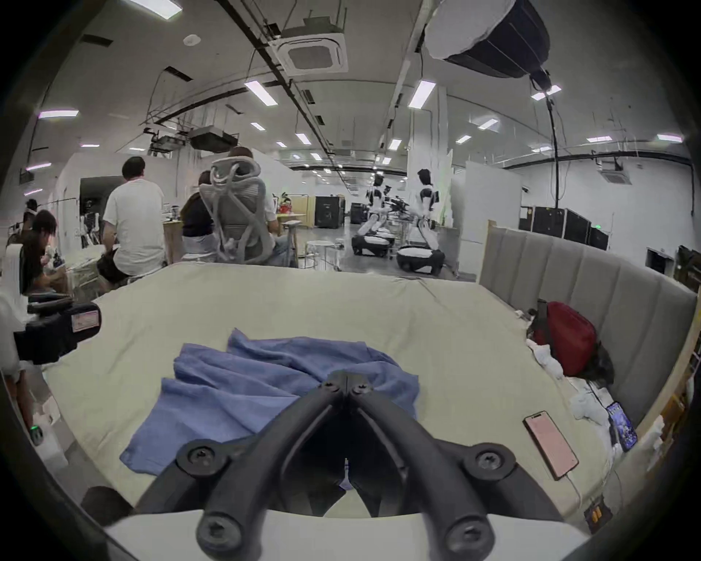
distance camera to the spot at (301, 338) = 0.49 metres
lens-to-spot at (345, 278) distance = 1.01 metres
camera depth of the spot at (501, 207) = 2.45 metres
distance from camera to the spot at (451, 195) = 3.24 metres
